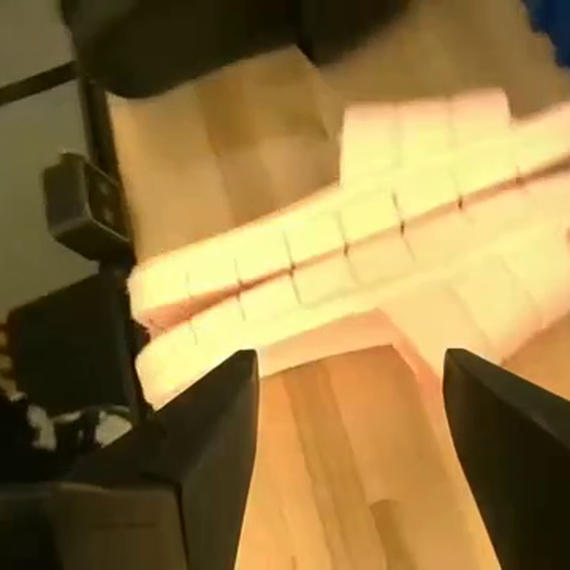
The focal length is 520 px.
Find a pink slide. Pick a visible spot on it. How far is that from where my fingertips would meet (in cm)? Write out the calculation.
Where the fingertips would meet: at (364, 371), depth ≈ 10.9 cm
Pink slide: at (437, 255), depth ≈ 19.5 cm
Forward = object depth − fingertip depth = 19.5 − 10.9 = 8.6 cm
Right of the fingertips ≈ 3.6 cm
Down from the fingertips ≈ -2.9 cm
Straight-line distance = √(forward² + right² + down²) = √(8.6² + 3.6² + (-2.9)²) = 9.8 cm
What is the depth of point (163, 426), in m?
0.070
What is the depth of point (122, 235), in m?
0.299
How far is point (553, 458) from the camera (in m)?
0.069
